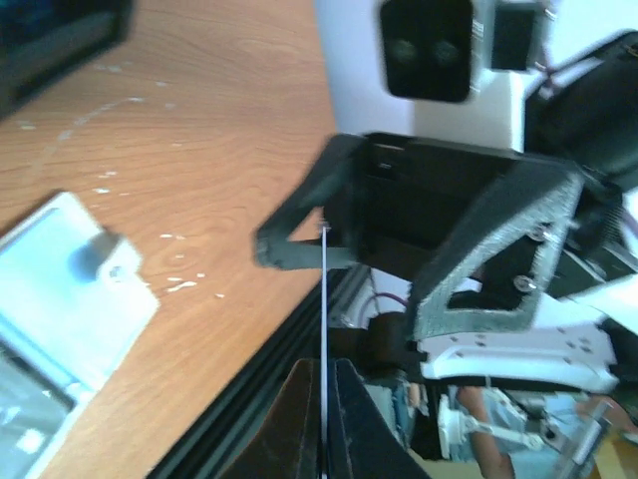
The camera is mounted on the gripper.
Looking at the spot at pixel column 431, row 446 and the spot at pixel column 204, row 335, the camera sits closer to the spot at pixel column 204, row 335.
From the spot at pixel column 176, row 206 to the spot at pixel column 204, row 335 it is 0.116 m.
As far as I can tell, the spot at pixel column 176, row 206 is 0.326 m from the camera.
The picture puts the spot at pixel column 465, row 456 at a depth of 1.449 m.
